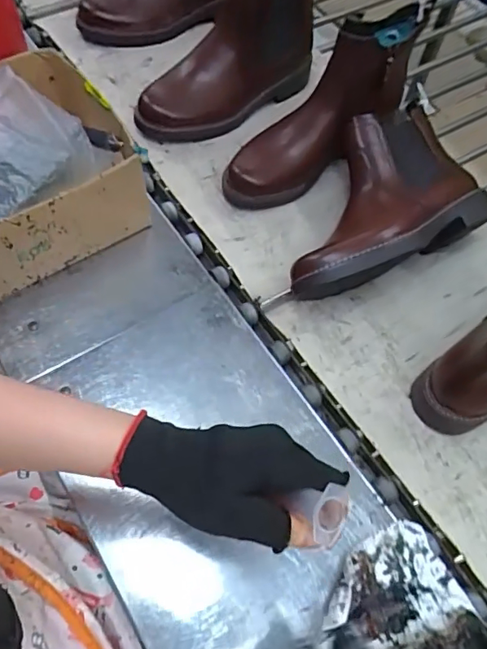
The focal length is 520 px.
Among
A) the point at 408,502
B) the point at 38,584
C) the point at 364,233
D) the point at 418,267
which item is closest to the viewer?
the point at 38,584

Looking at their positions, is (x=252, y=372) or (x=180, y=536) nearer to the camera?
(x=180, y=536)

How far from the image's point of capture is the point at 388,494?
49.2 cm

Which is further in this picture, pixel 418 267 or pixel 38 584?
pixel 418 267

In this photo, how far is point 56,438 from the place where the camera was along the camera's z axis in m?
0.30

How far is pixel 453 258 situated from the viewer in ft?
2.08

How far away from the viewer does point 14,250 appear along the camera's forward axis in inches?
18.82

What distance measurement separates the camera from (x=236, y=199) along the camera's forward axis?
633mm

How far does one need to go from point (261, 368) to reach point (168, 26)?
22.19 inches

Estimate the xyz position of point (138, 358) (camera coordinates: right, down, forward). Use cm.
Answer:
(-10.5, 3.4, 50.8)

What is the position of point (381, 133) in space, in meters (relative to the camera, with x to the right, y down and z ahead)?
(0.157, -0.216, 0.609)

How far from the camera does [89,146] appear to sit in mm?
510

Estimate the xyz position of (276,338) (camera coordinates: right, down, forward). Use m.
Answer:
(0.036, 0.016, 0.567)

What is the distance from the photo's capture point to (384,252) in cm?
52.6

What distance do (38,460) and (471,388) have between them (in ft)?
1.23

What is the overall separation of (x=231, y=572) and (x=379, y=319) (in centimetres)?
31.0

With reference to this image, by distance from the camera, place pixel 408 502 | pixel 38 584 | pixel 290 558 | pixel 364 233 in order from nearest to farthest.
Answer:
pixel 38 584 → pixel 290 558 → pixel 408 502 → pixel 364 233

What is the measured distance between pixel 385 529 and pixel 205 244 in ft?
1.20

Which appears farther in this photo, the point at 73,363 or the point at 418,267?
the point at 418,267

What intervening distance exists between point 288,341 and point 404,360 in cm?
12.4

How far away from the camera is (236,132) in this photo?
71.2cm

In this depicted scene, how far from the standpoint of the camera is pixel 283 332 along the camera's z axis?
22.20 inches

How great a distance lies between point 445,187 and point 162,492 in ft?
1.53
